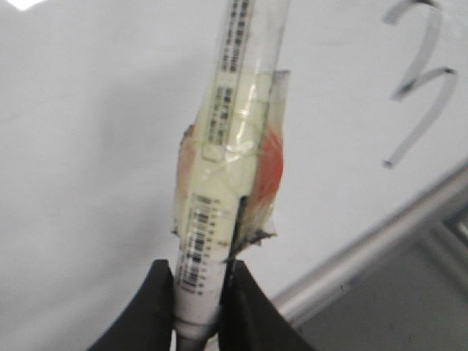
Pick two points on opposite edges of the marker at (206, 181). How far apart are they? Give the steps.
Real span ≈ 1.7 cm
Edges: (179, 174), (251, 193)
Span in the image = √((251 - 179)² + (193 - 174)²) = 74 px
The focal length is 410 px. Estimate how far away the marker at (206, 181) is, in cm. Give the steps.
Depth = focal length · real span / span in the image = 410 · 1.7 / 74 = 9.4 cm
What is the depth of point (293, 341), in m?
0.077
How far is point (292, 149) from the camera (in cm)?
21.9
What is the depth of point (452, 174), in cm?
28.5
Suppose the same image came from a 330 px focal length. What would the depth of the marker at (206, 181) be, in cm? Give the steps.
Depth = focal length · real span / span in the image = 330 · 1.7 / 74 = 7.6 cm
